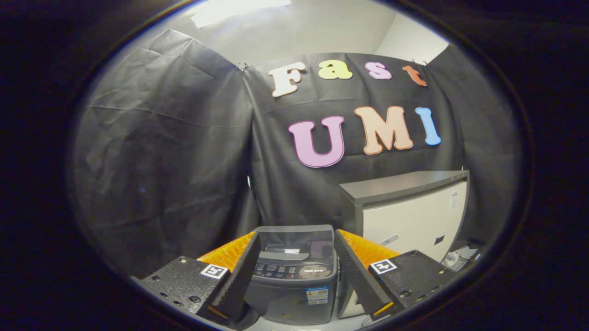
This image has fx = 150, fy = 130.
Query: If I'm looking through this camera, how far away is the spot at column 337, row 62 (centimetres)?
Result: Approximately 76.8 centimeters
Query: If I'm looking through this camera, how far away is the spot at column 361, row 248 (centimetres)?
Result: Approximately 9.7 centimeters
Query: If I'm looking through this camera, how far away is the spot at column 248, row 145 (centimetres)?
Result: Approximately 80.8 centimeters
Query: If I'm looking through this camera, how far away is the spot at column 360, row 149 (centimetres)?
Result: Approximately 75.0 centimeters
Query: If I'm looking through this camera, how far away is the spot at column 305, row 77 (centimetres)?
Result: Approximately 80.8 centimeters
